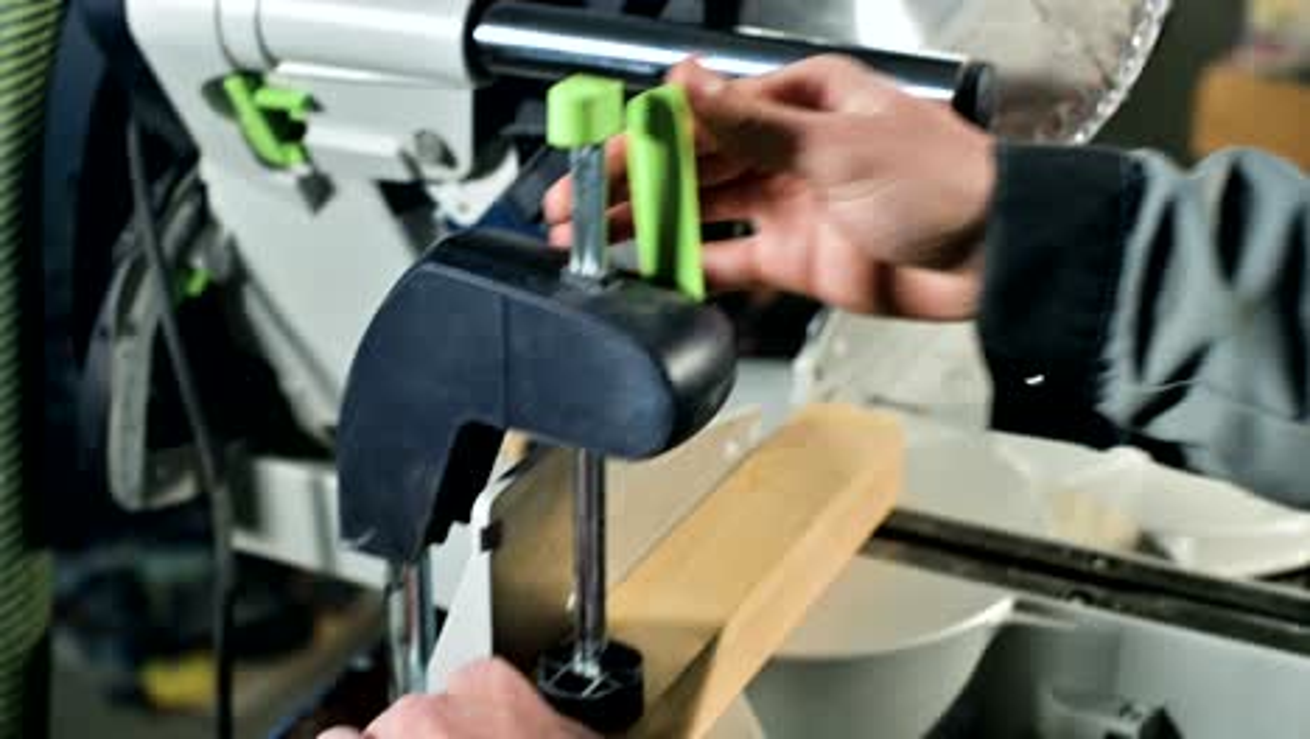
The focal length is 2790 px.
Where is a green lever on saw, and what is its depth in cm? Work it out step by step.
Pixel: (664, 188)
Endpoints: (656, 88), (678, 289)
Size in pixels = √((678 − 656)² + (289 − 88)²) = 202 px
Actual size ≈ 6.8 cm
Depth = focal length × actual size ÷ size in pixels = 2790 × 6.8 ÷ 202 = 93.9 cm
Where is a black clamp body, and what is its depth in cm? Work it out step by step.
Pixel: (510, 379)
Endpoints: (337, 443), (717, 312)
Size in pixels = √((717 − 337)² + (443 − 312)²) = 402 px
Actual size ≈ 13.3 cm
Depth = focal length × actual size ÷ size in pixels = 2790 × 13.3 ÷ 402 = 92.3 cm
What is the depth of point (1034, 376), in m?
1.054
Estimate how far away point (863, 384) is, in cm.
140.4
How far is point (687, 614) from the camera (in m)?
1.084
